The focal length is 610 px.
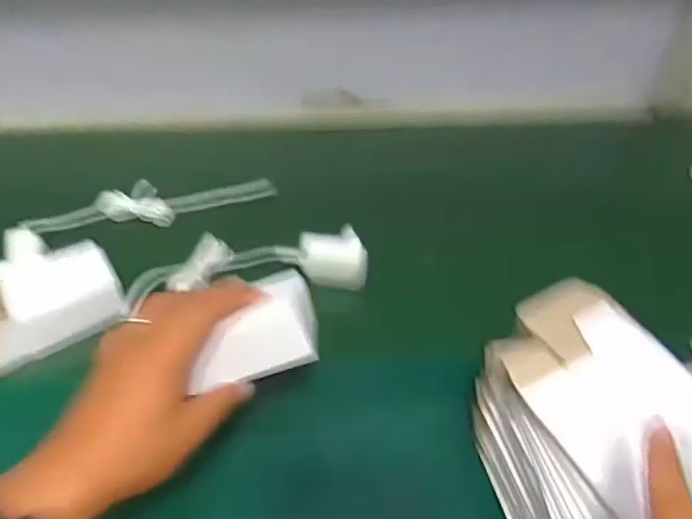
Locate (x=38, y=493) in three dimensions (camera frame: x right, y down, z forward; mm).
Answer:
(-156, 119, 307)

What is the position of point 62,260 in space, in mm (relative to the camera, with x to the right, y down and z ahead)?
(-267, 1, 568)

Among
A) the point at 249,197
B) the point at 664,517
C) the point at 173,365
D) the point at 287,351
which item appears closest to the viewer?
the point at 664,517

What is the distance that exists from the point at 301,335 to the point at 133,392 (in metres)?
0.111

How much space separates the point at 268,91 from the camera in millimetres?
764

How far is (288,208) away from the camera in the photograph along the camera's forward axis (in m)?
0.759

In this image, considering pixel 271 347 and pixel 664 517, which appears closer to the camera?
pixel 664 517

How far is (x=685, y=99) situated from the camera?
826 mm

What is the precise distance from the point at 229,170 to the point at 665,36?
580 millimetres

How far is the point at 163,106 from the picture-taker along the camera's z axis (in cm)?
75.8

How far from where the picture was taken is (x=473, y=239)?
666 mm

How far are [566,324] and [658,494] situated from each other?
146 millimetres

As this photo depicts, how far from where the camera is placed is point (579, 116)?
2.385 ft

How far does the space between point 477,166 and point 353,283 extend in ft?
0.674

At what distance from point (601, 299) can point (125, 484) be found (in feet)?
1.108

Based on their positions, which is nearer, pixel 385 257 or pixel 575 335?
pixel 575 335

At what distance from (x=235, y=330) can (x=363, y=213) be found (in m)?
0.363

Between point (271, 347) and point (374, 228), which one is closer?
point (271, 347)

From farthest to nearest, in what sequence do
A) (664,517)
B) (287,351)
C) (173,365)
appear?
1. (287,351)
2. (173,365)
3. (664,517)

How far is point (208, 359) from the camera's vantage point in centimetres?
39.8

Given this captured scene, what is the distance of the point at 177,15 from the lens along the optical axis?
750 mm

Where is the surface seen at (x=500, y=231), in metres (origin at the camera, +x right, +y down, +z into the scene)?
(0.164, -0.029, 0.651)

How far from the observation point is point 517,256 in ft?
2.072
